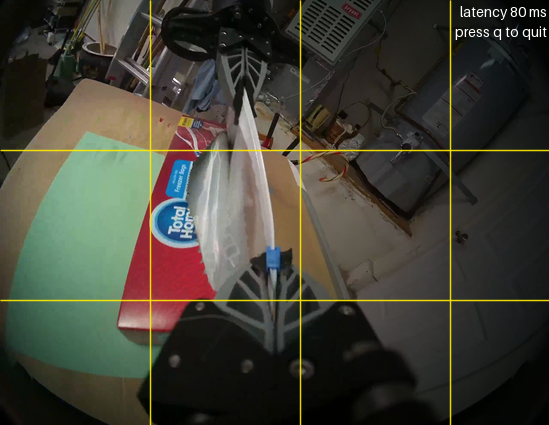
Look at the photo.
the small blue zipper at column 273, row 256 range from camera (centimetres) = 11
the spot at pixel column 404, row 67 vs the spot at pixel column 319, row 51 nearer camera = spot at pixel column 319, row 51
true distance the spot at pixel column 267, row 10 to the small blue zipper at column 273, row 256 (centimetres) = 24
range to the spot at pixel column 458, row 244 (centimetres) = 102
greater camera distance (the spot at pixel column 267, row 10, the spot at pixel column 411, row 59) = spot at pixel column 411, row 59
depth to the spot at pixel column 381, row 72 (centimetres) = 151
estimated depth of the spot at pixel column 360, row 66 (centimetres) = 154
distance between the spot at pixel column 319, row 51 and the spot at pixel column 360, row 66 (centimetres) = 70
